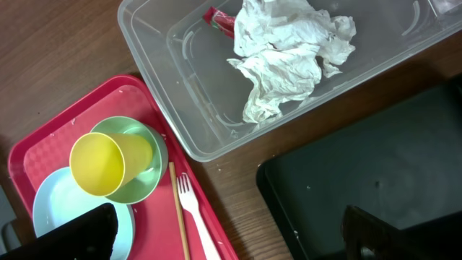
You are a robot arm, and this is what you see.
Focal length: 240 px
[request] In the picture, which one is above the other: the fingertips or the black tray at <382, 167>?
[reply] the black tray at <382, 167>
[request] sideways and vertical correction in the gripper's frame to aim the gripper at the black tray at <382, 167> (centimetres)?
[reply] 19.3 cm right, then 9.3 cm down
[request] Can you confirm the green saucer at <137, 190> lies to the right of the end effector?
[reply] nope
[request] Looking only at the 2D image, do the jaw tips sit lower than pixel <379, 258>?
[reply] nope
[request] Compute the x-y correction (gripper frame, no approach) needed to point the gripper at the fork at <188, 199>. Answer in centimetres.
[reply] 5.9 cm left, then 16.2 cm down
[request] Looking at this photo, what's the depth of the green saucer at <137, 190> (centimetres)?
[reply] 32.6 cm
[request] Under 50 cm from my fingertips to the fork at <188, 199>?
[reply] yep
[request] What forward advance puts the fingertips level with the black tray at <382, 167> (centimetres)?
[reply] 17.6 cm
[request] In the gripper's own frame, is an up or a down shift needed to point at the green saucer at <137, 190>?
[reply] down
